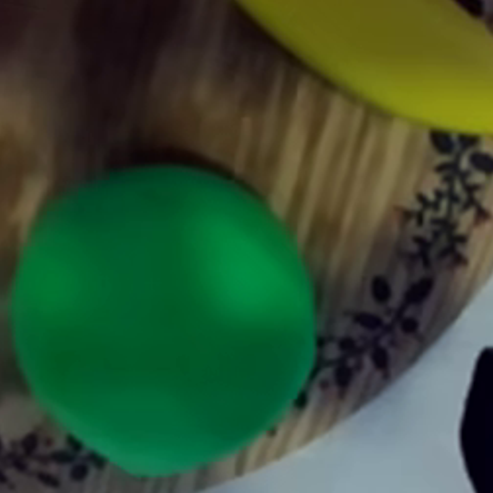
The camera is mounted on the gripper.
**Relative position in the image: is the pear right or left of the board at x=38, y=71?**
right

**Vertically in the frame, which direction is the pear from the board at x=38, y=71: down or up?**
down

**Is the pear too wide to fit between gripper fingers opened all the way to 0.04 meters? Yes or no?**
yes

